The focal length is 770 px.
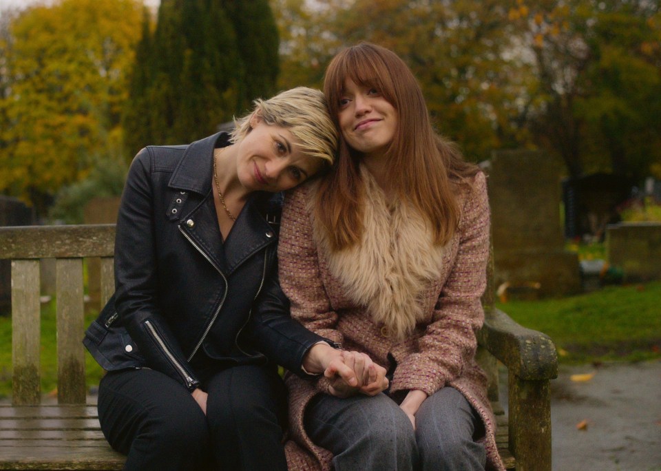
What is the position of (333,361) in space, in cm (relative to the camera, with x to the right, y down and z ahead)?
(1, 41, 248)

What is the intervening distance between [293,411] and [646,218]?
445 inches

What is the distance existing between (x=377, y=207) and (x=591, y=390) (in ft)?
10.1

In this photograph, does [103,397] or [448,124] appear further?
[448,124]

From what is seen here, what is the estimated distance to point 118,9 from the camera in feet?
97.8

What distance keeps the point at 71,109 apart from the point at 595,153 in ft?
65.1

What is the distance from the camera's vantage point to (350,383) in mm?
2451

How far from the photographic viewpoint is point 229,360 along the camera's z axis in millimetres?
2785

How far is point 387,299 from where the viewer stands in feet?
8.95

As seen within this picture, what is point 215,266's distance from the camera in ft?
9.01

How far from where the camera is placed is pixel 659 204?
1647cm

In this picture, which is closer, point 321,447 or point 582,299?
point 321,447

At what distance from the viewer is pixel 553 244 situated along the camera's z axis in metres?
9.27

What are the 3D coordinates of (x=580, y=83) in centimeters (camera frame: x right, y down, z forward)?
(775, -470, 2372)

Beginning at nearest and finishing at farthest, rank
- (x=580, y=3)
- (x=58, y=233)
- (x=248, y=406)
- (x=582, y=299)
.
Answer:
(x=248, y=406)
(x=58, y=233)
(x=582, y=299)
(x=580, y=3)

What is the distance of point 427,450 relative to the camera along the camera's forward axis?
2355mm

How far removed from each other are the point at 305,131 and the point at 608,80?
21838mm

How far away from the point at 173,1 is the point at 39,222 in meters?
15.3

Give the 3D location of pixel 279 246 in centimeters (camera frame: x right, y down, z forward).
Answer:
(-19, 4, 286)

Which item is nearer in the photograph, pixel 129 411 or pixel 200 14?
pixel 129 411

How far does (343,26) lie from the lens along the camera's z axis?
22.4 meters

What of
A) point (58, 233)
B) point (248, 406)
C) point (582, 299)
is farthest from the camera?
point (582, 299)

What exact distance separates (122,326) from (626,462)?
2592mm
